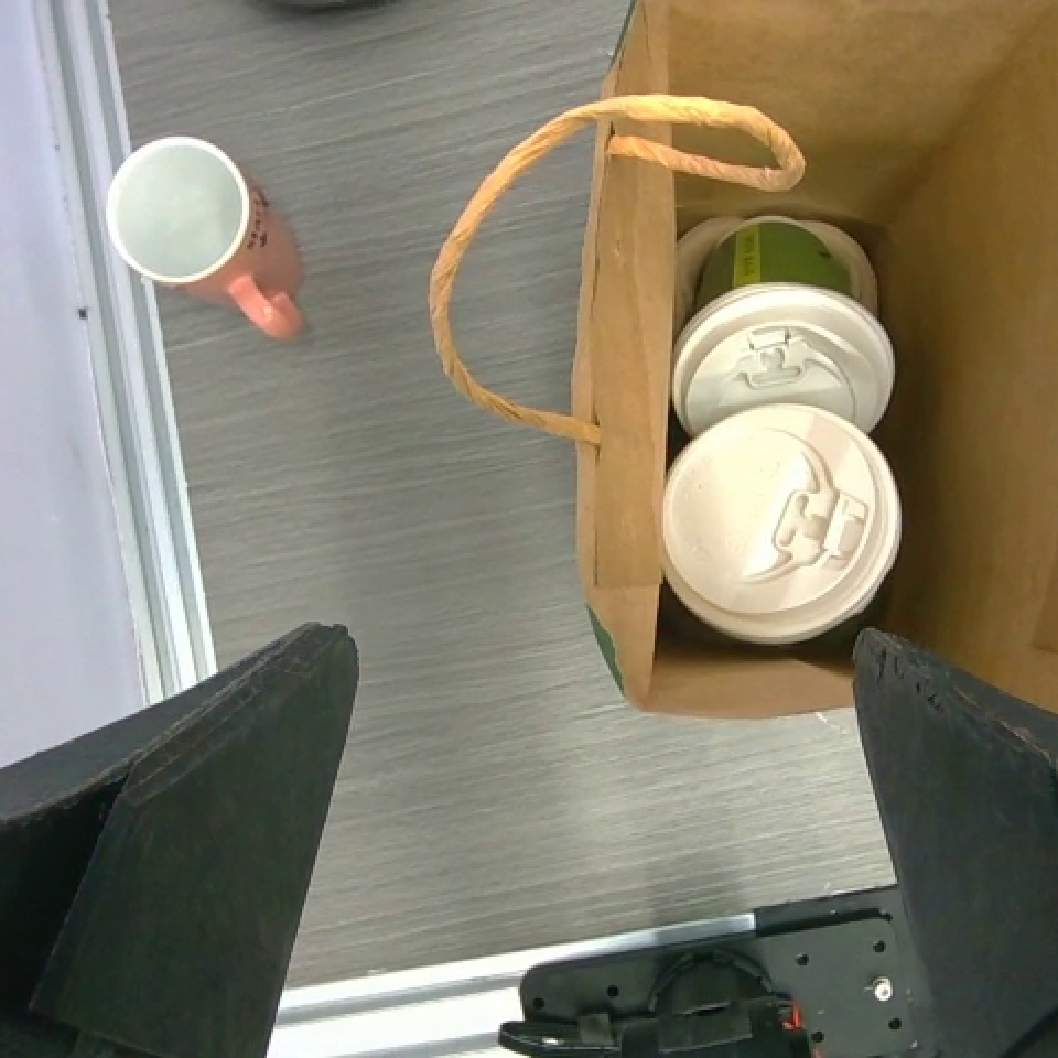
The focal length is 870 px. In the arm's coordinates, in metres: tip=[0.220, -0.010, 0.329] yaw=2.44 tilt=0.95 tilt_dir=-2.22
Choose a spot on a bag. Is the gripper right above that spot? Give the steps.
Bag: at (1017, 331)
Spot straight below the gripper: (623, 625)
Error right in the image ≈ 0.126 m
Error up in the image ≈ 0.093 m
Image right, in the arm's axes = (cos(yaw), sin(yaw)) = (cos(2.44), sin(2.44)) = (-0.764, 0.645)
Image up, in the arm's axes = (-sin(yaw), cos(yaw)) = (-0.645, -0.764)
Move = error right × image right + error up × image up = 0.126 × (-0.764, 0.645) + 0.093 × (-0.645, -0.764) = (-0.156, 0.010) m
New position = tip + move = (0.220, -0.010) + (-0.156, 0.010) = (0.064, 0.000) m
Distance to move = √((-0.156)² + 0.010²) = 0.156 m
Lined up (within 0.02 m)? 0.156 ≥ 0.02, so no
